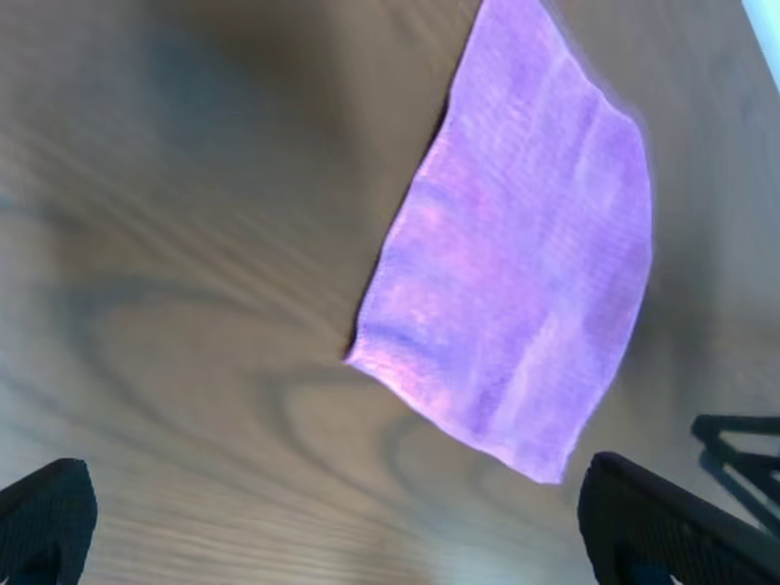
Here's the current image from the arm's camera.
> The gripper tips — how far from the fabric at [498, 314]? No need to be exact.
about 32 cm
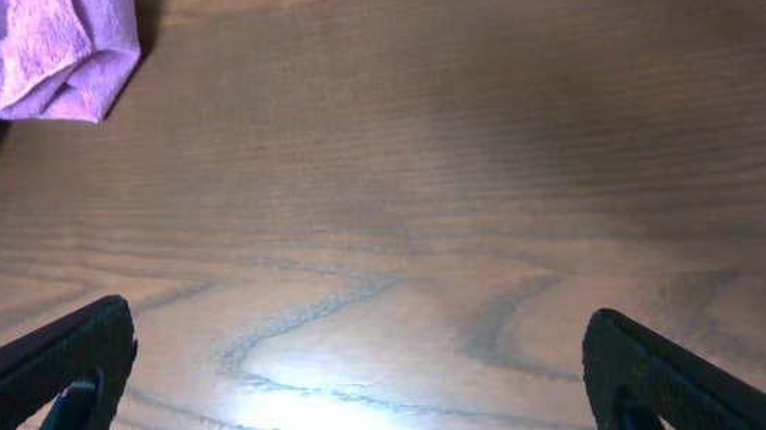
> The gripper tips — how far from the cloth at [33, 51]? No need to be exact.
about 30 cm
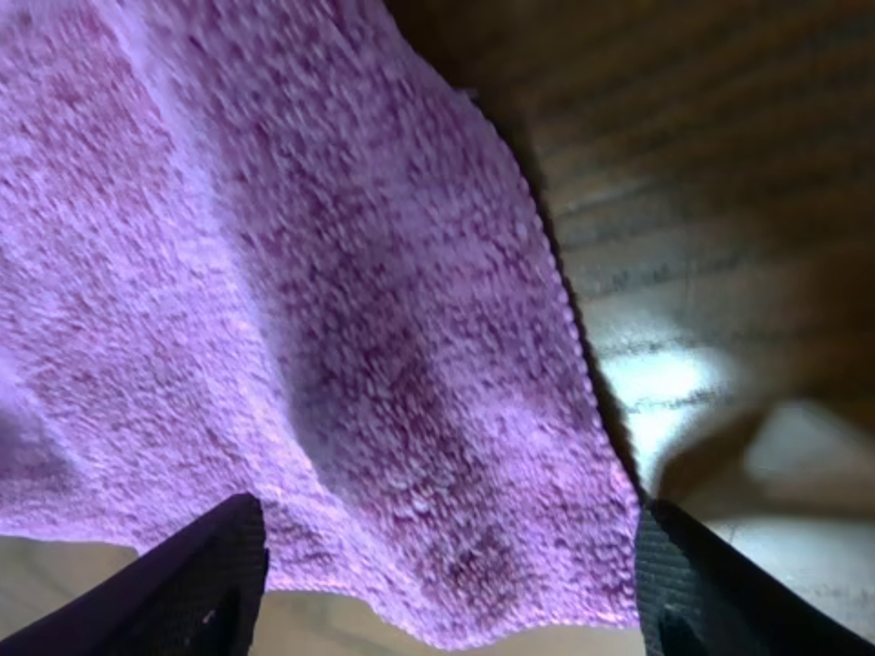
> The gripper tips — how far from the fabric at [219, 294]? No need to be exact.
about 7 cm
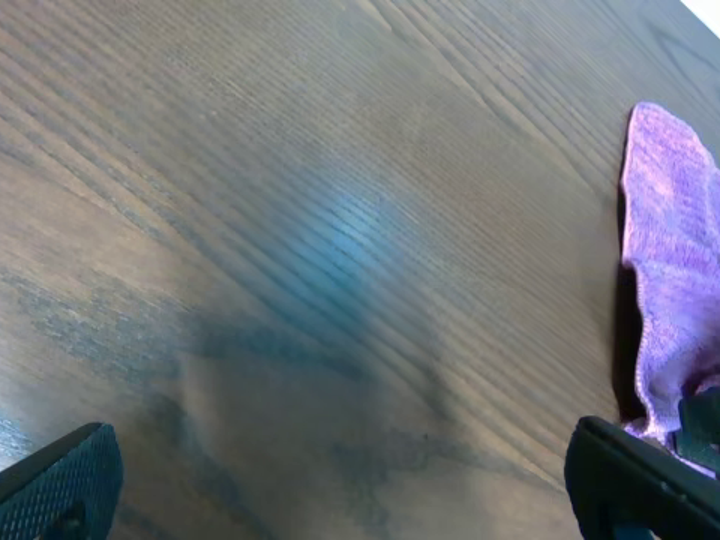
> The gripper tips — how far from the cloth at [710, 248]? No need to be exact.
about 35 cm
